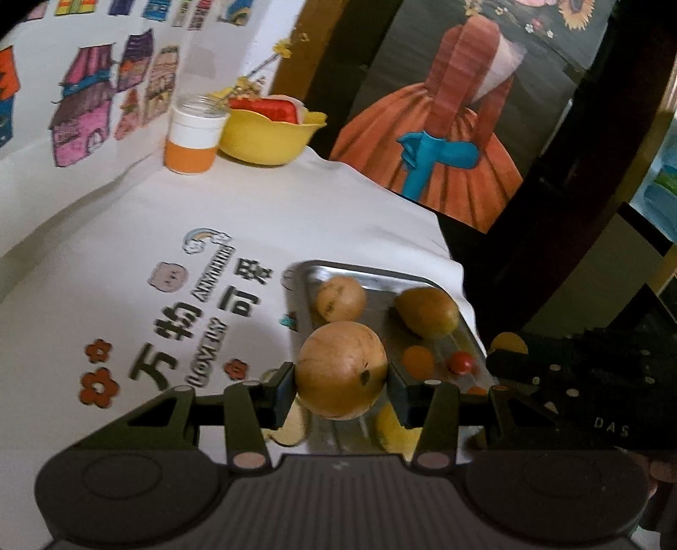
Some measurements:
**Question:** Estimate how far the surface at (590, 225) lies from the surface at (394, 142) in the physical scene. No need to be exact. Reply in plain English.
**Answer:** Looks like 64 centimeters.

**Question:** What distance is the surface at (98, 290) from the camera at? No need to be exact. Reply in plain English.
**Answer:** It's 21 centimeters away.

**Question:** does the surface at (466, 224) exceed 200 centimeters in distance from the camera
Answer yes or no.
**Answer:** No

